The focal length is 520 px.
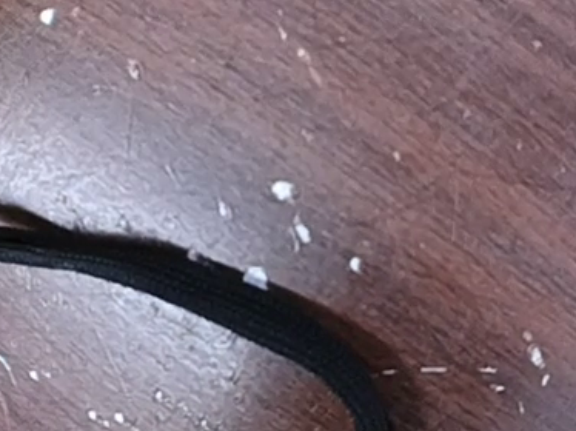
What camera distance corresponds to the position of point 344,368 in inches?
3.31

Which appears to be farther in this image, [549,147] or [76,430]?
[76,430]

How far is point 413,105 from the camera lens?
0.254 feet

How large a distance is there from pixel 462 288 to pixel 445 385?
0.058 feet

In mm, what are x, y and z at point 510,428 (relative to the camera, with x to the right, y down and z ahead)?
(39, 38, 82)

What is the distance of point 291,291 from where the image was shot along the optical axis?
8.5 cm

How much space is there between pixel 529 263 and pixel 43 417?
0.100m

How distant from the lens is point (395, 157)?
0.079m

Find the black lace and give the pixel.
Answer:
(236, 297)

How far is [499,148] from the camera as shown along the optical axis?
76 millimetres

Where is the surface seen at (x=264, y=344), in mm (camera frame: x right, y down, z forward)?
(-4, 21, 86)

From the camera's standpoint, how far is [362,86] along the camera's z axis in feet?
0.257

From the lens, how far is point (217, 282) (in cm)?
8.6

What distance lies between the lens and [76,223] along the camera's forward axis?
0.089 meters

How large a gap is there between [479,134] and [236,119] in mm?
38

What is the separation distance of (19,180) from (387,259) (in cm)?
6.9
